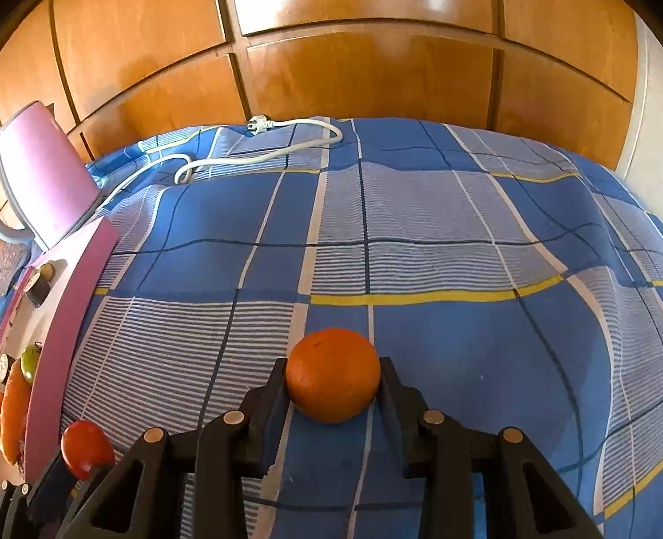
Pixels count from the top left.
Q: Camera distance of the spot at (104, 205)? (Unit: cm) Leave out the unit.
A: 30.3
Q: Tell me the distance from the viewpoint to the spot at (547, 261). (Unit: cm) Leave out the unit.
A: 15.5
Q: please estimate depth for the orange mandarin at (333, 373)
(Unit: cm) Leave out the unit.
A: 9.3
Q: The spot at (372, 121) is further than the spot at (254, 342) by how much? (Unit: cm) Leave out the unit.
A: 19.7
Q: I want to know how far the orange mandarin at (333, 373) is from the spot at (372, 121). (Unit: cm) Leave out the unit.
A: 34.7
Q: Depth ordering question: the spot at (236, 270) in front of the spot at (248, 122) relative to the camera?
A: yes
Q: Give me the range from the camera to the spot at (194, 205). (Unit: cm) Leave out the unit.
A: 23.1
